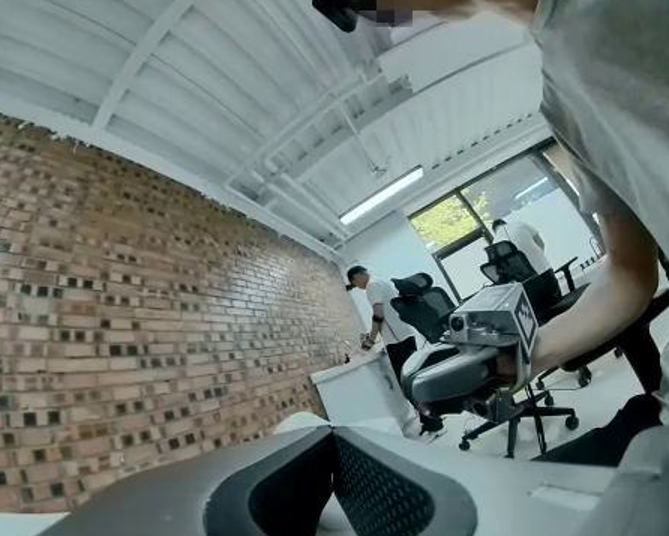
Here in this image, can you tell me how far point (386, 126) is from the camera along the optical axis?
243.1 cm

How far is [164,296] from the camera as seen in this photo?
0.984 m

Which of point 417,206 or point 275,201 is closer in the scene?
point 275,201

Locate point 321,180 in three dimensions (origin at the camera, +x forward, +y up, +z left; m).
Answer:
(2.809, 1.097, 0.151)

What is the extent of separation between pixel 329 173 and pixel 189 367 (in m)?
2.553

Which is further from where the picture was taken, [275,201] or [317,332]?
[275,201]

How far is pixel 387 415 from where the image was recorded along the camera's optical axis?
1379 millimetres

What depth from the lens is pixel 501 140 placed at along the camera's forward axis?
3.025 metres

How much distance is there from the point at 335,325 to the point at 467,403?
240.8 centimetres

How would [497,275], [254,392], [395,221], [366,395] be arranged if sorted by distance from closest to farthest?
[254,392] → [366,395] → [497,275] → [395,221]

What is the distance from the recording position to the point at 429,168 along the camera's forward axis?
3.367 m

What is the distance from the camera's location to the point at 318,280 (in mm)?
2870

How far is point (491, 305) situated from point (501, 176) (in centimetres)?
443.1

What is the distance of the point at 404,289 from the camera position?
1536 millimetres

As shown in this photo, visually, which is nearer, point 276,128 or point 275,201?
point 276,128

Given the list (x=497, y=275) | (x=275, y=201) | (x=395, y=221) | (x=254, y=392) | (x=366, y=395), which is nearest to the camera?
(x=254, y=392)

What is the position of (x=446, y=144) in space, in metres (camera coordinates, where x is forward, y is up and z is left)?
(3.016, 1.816, -1.613)

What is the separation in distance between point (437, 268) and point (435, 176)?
4.672ft

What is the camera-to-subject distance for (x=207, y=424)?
0.793m

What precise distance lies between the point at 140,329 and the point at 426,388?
1.136 meters

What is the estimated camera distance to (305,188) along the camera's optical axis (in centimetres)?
268.1

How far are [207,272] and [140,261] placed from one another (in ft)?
1.457

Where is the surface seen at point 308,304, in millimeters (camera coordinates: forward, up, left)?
(2277, -366, 267)
